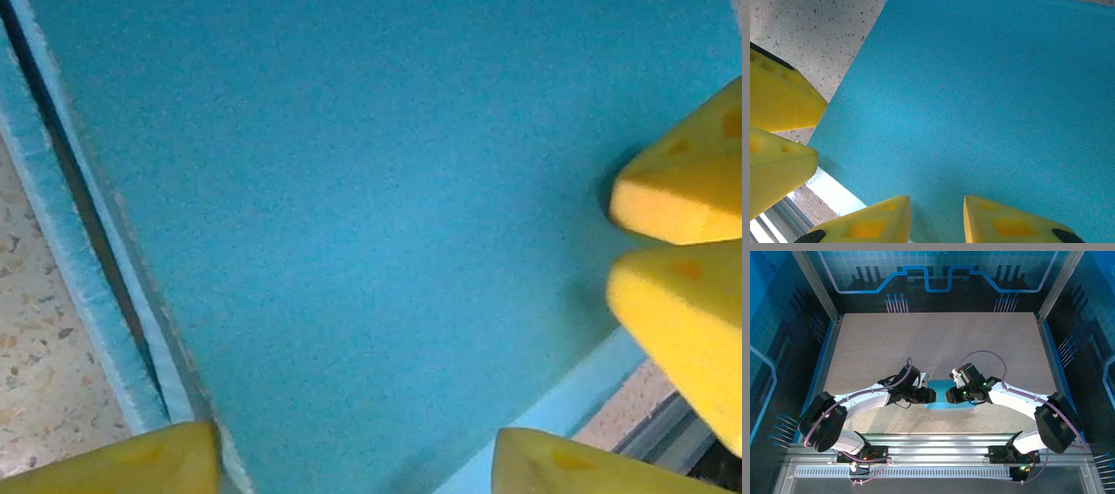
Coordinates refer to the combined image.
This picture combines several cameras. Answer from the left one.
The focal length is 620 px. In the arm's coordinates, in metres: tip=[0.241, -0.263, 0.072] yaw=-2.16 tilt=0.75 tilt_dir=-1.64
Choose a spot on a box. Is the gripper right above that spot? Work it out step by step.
Box: at (362, 139)
Where the gripper would land: (331, 444)
Error right in the picture: about 0.013 m
Error up in the picture: about 0.049 m
Picture right, in the arm's axes = (cos(yaw), sin(yaw)) = (cos(-2.16), sin(-2.16)) = (-0.556, -0.831)
Picture up, in the arm's axes = (-sin(yaw), cos(yaw)) = (0.831, -0.556)
Move = error right * picture right + error up * picture up = 0.013 * (-0.556, -0.831) + 0.049 * (0.831, -0.556) = (0.033, -0.038) m
New position = tip + move = (0.241, -0.263) + (0.033, -0.038) = (0.274, -0.301) m
Distance to move = sqrt(0.033^2 + (-0.038)^2) = 0.050 m
Lined up (within 0.02 m)? 0.050 >= 0.02, so no
